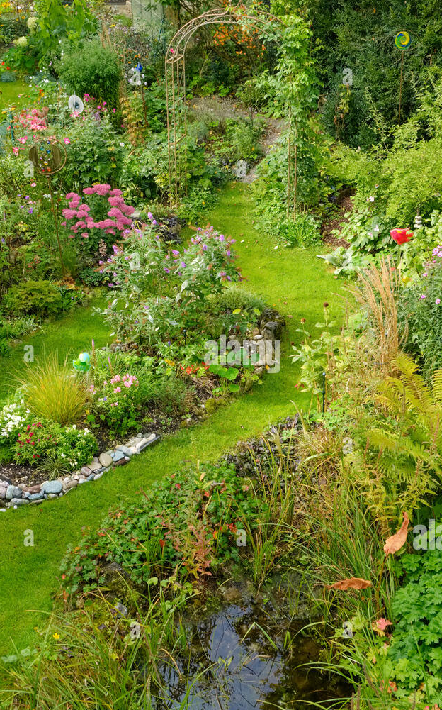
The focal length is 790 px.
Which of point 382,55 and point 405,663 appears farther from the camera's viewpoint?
point 382,55

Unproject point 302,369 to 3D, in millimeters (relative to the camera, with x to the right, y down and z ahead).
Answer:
(728, 128, 7058)

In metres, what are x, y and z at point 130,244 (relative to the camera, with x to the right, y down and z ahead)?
(-0.92, -1.12, 8.10)

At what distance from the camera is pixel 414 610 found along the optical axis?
4.62 meters

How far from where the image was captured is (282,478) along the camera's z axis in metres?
6.06

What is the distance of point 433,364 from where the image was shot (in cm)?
641

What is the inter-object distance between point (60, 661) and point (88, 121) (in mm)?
7331

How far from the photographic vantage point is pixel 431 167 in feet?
27.0

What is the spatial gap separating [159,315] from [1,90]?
8.12 metres

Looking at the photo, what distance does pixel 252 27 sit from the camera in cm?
1267

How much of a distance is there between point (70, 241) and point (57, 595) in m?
4.74

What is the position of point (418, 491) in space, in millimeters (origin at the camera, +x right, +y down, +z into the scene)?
(1258, 872, 4971)

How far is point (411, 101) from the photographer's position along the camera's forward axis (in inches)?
415

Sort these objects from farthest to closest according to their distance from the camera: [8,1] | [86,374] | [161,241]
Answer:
[8,1] → [161,241] → [86,374]

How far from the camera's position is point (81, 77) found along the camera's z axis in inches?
454

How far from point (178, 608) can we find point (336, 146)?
7.38 meters

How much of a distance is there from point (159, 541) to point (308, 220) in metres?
5.59

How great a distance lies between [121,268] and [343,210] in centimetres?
358

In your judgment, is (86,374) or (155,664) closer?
(155,664)

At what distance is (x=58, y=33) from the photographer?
13.2m

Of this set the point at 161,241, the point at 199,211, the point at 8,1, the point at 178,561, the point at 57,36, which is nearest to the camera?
the point at 178,561

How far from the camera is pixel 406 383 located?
5.59 metres

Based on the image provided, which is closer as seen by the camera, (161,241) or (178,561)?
(178,561)
